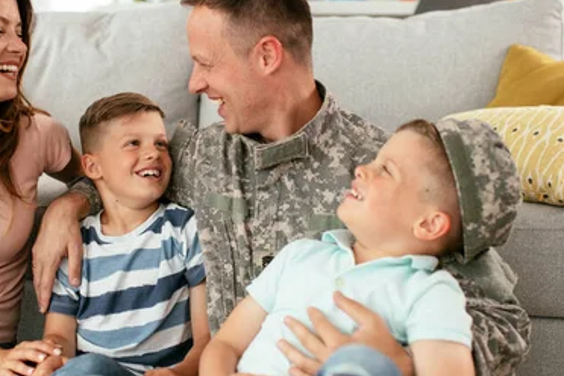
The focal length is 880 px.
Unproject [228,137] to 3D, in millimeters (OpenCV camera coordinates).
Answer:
(-103, -97, 1682)

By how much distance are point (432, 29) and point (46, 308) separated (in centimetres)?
142

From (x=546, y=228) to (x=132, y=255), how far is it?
0.88m

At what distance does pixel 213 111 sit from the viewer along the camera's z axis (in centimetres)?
256

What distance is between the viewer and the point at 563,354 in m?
1.94

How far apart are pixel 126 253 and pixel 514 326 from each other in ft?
2.35

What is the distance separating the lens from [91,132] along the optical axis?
1.71 meters

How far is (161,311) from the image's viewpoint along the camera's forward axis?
1.63m

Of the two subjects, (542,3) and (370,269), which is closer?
(370,269)

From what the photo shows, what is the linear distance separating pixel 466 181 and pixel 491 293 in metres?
0.23

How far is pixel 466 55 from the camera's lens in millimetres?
2495

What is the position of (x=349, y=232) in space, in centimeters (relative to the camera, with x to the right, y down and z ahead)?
(10, 7, 136)

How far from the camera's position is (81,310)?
1651 millimetres

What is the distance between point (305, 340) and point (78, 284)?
615 mm

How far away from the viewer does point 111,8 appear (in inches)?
246

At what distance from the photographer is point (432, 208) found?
124cm

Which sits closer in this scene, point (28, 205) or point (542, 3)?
point (28, 205)

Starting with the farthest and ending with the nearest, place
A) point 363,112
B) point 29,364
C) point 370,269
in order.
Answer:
point 363,112 → point 29,364 → point 370,269

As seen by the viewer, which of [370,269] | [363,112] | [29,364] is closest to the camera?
[370,269]

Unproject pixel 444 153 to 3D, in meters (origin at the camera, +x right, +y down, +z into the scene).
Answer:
(0.23, -0.05, 1.24)

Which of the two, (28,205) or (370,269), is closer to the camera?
(370,269)

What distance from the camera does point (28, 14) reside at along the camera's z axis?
1.77 meters

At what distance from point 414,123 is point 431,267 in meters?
0.21
